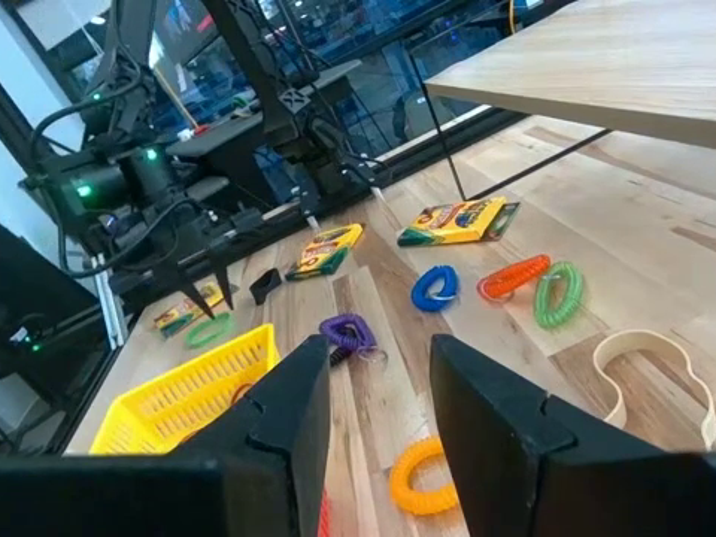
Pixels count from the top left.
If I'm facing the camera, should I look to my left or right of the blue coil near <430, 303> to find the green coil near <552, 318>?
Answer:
left
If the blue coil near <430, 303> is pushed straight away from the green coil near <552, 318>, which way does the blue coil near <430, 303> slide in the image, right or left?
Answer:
left
